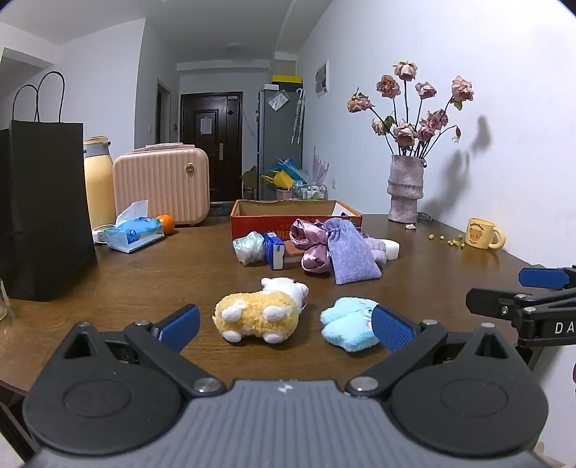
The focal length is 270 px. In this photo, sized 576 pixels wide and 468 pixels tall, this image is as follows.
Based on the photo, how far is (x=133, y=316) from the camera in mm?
335

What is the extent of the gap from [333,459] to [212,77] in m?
5.245

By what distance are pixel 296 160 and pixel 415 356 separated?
3.365m

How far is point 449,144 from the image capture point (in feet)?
2.792

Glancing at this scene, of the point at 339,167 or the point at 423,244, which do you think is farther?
the point at 339,167

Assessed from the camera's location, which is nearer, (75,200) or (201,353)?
(201,353)

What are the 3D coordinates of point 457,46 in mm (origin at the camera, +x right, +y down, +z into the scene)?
(644, -733, 659)

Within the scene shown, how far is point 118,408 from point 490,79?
1.045m

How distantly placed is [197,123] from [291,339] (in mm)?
4940

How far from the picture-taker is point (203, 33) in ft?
8.894

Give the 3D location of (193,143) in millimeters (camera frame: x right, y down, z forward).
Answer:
(-1705, -1768, 4507)

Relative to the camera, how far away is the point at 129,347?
0.079m

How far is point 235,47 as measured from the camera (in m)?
3.361

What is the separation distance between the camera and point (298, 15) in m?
2.157

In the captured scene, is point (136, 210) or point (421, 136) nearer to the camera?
point (136, 210)

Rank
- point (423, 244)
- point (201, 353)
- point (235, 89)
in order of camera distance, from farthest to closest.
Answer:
1. point (235, 89)
2. point (423, 244)
3. point (201, 353)

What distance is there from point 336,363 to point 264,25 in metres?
3.702

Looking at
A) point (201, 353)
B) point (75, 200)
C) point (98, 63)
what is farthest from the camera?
point (98, 63)

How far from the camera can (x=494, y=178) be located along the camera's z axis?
2.138 feet

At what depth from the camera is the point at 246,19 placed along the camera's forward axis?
2431 millimetres

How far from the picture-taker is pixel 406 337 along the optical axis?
10.3 centimetres

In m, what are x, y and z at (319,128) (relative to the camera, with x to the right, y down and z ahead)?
(0.325, -1.122, 2.524)

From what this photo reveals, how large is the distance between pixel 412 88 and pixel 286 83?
2446 millimetres
